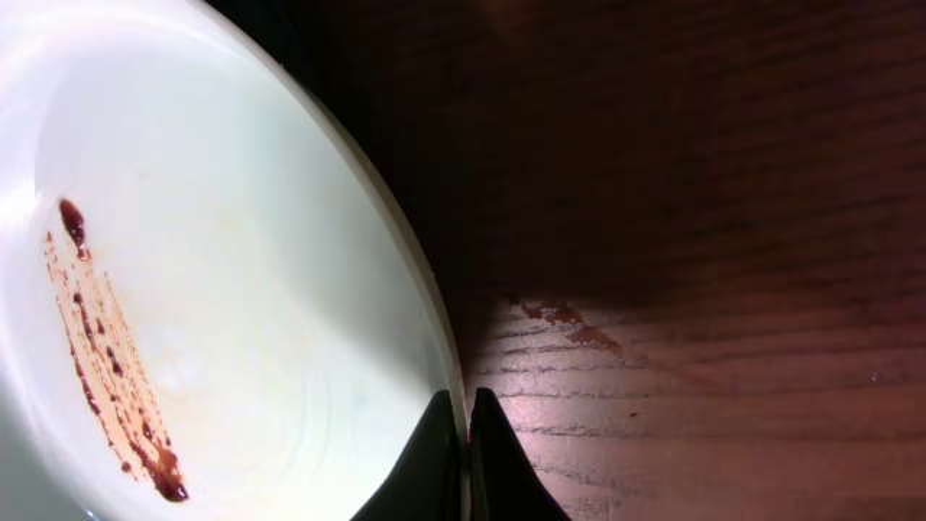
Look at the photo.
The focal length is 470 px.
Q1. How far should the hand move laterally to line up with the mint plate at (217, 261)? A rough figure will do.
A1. 6 cm to the left

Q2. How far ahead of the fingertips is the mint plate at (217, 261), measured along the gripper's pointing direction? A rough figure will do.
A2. 3 cm

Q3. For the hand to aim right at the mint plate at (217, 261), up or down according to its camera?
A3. Up

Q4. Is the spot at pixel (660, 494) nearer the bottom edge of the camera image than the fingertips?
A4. Yes

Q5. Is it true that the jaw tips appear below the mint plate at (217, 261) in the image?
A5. Yes

